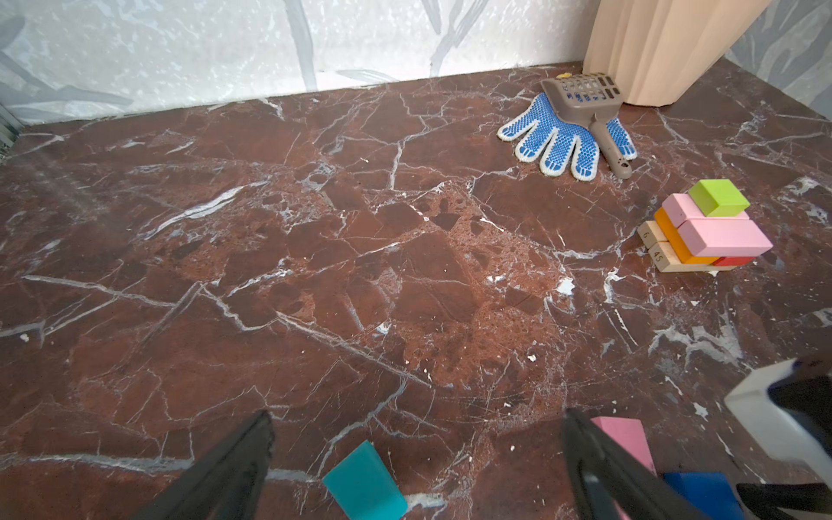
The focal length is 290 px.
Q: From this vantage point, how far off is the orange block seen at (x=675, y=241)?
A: 0.280 metres.
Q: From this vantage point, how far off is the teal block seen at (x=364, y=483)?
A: 0.167 metres.
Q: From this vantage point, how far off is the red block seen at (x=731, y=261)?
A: 0.269 metres.
